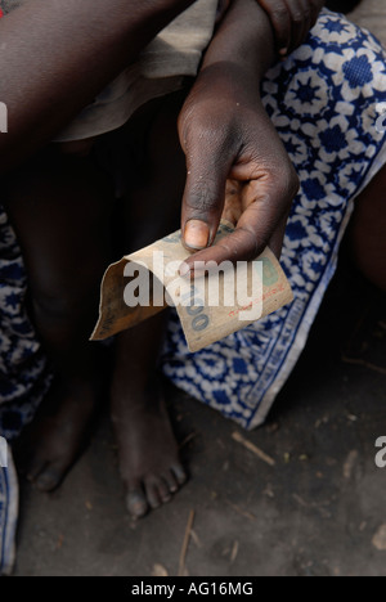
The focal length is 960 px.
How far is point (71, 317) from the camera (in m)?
0.754
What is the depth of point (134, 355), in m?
0.796
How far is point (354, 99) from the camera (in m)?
0.687
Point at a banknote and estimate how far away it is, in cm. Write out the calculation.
Location: (194, 296)
Edge pixels: (102, 293), (290, 288)
Span in pixels = sqrt((290 - 102)^2 + (293 - 288)^2) = 188 px
Actual span: about 11.0 cm
Depth = focal length * actual span / span in pixels = 960 * 11.0 / 188 = 56.2 cm
